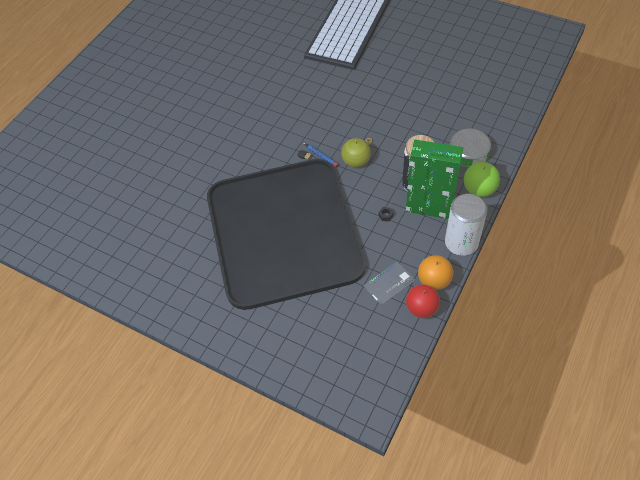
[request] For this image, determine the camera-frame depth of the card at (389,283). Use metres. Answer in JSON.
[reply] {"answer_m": 1.31}
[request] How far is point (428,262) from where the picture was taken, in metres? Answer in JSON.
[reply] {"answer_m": 1.26}
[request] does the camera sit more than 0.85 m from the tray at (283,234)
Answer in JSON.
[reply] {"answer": true}
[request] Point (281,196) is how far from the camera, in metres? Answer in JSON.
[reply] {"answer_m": 1.43}
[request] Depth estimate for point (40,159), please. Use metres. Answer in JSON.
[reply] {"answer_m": 1.53}
